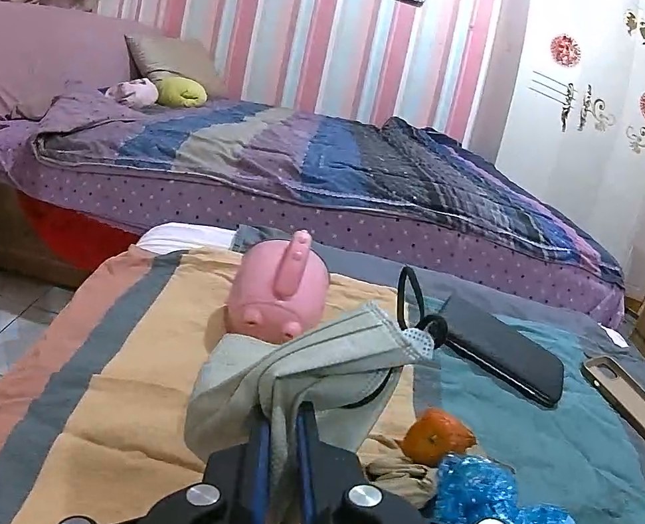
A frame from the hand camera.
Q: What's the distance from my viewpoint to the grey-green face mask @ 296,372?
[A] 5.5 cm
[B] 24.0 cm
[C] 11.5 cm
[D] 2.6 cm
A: C
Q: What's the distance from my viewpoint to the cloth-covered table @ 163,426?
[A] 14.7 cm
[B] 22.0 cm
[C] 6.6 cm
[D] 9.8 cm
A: B
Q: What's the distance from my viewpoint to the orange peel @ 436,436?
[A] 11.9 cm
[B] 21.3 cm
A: B
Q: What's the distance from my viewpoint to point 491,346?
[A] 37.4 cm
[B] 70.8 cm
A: A
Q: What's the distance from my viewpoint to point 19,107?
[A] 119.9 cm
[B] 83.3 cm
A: A
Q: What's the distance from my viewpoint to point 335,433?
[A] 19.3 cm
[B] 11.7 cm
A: B
